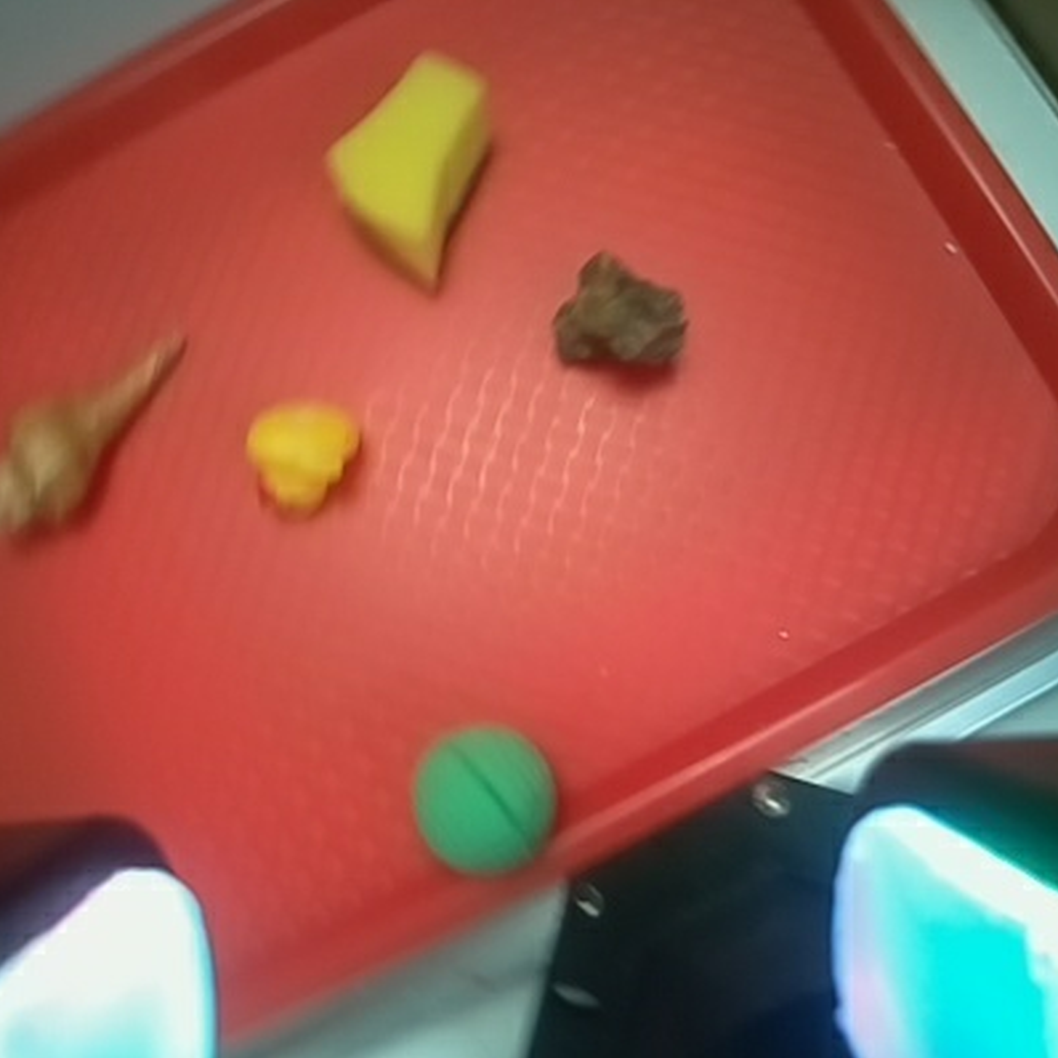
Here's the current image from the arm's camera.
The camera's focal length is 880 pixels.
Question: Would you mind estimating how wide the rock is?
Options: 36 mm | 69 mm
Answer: 36 mm

